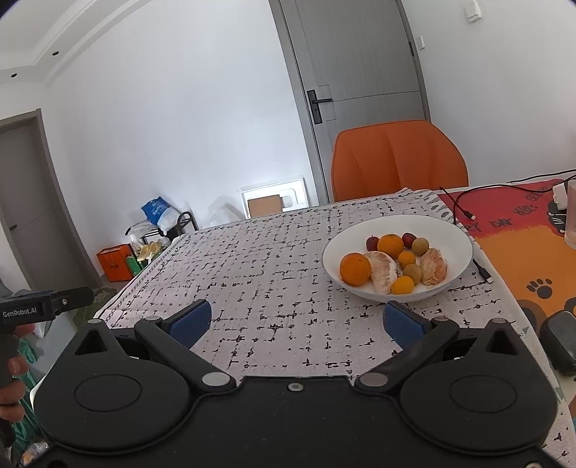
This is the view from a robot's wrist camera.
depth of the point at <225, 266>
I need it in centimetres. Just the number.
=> 47.4
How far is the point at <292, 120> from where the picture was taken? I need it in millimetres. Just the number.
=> 1680
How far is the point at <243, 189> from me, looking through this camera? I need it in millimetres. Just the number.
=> 1929
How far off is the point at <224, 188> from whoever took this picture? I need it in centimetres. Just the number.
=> 194.2
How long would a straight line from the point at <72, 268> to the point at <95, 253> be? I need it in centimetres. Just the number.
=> 33.6
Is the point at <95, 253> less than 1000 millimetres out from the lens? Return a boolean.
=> False
